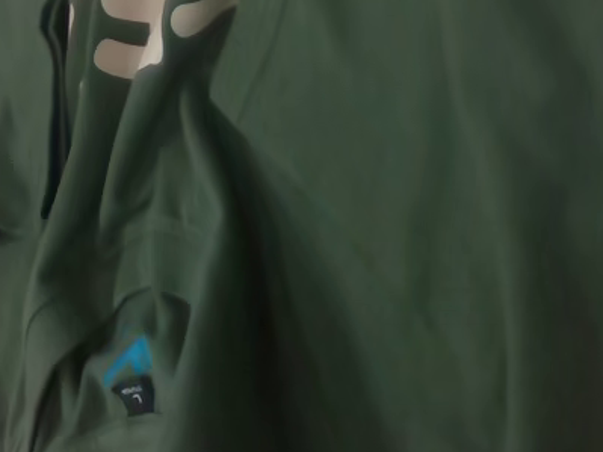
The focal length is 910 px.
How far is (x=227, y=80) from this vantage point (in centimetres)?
30.1

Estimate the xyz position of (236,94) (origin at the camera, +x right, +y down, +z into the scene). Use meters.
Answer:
(-0.021, -0.043, 0.298)

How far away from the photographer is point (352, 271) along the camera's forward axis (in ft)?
0.855

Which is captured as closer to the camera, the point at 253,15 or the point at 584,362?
the point at 584,362

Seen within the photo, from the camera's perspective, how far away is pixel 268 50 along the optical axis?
0.286 m

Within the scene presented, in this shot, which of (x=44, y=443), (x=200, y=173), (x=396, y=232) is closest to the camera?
(x=396, y=232)

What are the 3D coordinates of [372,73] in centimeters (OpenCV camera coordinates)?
(2.0, -4.3, 25.5)

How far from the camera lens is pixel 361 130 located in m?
0.258

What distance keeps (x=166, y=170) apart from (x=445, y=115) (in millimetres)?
124

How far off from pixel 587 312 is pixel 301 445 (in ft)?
0.328

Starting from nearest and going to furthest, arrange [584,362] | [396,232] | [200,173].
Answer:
[584,362], [396,232], [200,173]

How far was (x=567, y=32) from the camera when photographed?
21.1 cm

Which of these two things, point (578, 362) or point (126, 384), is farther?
point (126, 384)

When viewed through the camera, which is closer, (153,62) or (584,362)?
(584,362)

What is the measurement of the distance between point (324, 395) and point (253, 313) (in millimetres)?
34

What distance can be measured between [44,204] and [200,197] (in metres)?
0.088

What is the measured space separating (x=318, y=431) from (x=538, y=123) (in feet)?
0.361

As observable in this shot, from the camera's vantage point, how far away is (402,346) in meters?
0.246

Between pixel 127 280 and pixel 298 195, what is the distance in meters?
0.096

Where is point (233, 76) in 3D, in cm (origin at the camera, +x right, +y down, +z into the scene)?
(-2.2, -4.9, 29.9)

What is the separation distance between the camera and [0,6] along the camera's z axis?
1.416 ft

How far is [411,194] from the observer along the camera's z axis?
0.805 ft

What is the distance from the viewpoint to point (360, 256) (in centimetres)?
25.9
